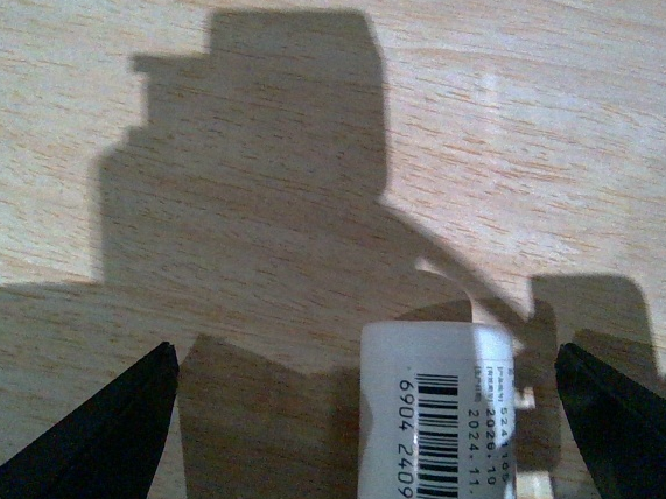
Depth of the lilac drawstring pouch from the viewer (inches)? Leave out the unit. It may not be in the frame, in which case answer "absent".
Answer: absent
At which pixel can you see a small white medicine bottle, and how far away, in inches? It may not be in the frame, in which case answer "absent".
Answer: column 436, row 428, 3.2 inches
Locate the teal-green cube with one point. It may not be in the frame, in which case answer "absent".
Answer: absent
